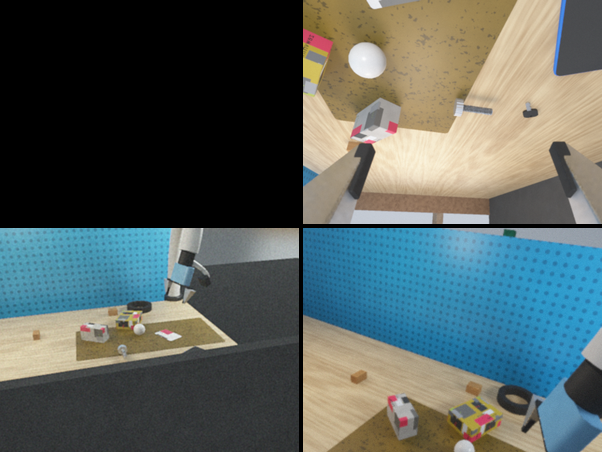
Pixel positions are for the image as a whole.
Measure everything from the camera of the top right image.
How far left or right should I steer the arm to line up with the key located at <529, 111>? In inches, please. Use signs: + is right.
4.8
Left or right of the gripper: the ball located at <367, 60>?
left
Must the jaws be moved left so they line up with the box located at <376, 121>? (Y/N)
Y
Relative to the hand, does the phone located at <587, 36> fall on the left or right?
right
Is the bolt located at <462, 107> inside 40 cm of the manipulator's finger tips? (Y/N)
Y
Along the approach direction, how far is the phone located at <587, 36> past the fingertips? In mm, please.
148
